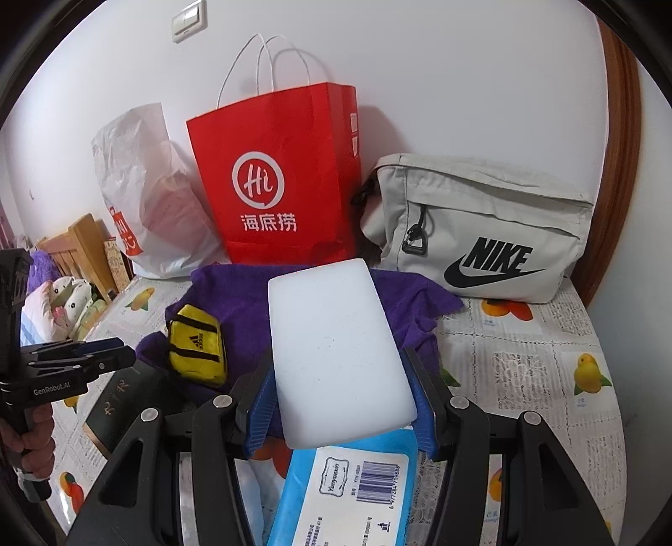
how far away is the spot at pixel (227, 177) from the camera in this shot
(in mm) roughly 326 mm
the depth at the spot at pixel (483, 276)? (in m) roughly 0.296 m
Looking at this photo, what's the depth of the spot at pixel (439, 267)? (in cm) roughly 31.4 cm
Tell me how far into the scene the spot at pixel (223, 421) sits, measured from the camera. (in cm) roughly 6.5 cm
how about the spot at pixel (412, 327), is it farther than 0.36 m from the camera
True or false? false
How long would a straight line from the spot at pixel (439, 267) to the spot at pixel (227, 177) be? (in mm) roughly 320 mm
